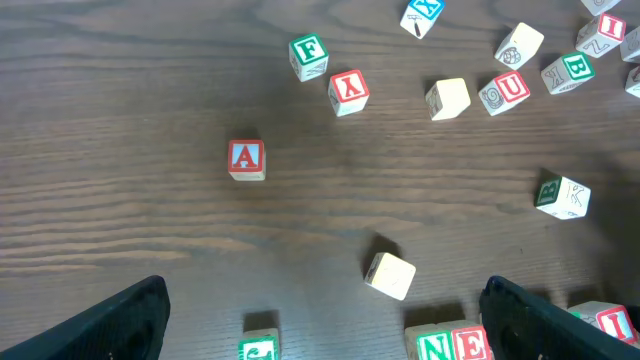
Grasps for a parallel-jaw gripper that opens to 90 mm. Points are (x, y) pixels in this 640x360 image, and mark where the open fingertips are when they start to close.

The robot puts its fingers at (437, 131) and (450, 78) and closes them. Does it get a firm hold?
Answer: Yes

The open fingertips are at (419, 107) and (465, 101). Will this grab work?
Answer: Yes

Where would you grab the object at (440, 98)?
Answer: [[414, 99], [467, 118]]

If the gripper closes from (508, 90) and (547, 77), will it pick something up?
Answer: No

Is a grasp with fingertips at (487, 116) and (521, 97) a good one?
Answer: Yes

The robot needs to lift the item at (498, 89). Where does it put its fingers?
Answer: [[502, 66], [513, 133]]

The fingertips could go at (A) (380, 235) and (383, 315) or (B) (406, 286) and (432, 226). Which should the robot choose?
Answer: A

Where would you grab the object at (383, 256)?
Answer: [[358, 261], [412, 287]]

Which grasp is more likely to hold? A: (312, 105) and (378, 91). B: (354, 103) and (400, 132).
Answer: A

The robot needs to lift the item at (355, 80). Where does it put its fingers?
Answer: [[319, 119], [371, 79]]

